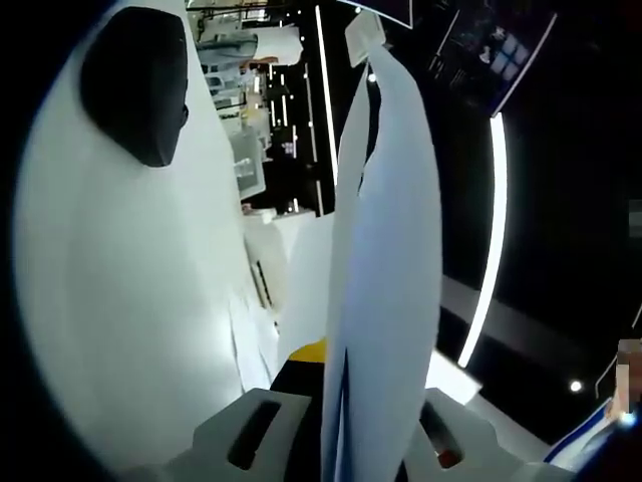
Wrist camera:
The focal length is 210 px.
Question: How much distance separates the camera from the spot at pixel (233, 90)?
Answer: 221 centimetres.

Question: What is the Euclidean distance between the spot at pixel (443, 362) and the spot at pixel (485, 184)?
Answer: 238 centimetres.

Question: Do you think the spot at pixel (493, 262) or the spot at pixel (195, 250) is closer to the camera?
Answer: The spot at pixel (195, 250).

